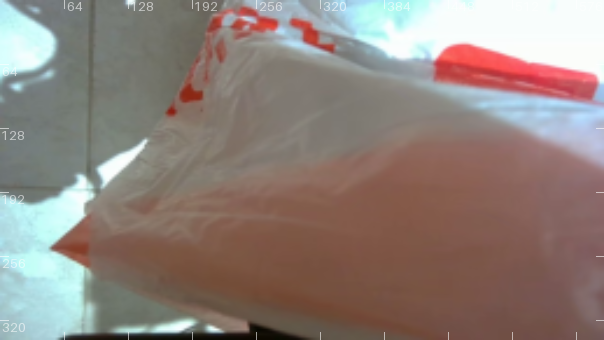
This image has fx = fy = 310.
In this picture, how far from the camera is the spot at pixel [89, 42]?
0.281 m
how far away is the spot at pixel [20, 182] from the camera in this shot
0.302 m
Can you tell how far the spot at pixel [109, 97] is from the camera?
0.303 m
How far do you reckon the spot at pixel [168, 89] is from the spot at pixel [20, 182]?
0.170 m
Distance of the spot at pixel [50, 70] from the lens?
0.278 m
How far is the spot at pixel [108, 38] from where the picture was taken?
0.284 m
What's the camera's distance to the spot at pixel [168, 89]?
0.319 m
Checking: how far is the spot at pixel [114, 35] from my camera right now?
0.285 m
